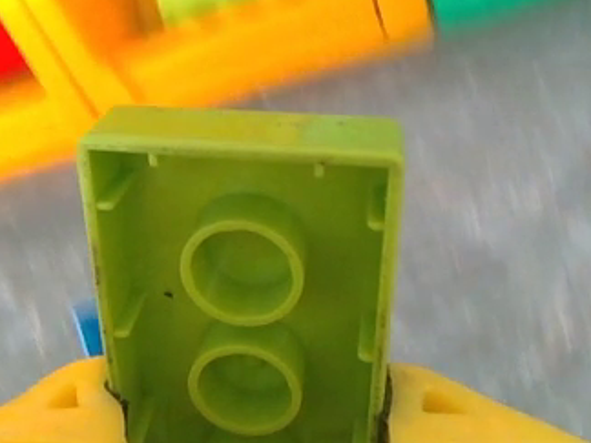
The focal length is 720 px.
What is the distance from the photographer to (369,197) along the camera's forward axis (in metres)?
0.078

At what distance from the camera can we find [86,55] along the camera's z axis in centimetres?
23.1

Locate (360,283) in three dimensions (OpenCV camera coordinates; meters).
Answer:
(0.007, 0.007, 0.084)

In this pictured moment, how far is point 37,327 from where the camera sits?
291mm

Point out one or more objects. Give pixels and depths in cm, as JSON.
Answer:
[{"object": "long lime brick", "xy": [239, 327], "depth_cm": 8.7}]

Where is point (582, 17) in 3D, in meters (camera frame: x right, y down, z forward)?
(0.103, -0.073, 0.251)

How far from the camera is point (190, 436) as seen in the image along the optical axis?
9.5cm

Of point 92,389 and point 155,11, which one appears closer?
point 92,389

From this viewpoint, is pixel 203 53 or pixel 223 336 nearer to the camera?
pixel 223 336

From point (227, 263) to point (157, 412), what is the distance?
0.71 inches

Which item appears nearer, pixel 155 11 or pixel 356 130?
pixel 356 130

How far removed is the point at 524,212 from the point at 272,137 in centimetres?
19.5

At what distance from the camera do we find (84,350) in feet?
0.938

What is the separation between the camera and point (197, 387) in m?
0.088

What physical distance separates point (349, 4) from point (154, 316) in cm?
16.4

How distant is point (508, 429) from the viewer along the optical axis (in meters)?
0.077

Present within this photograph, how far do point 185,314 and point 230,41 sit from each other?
0.531 ft

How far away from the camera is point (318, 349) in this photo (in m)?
0.089
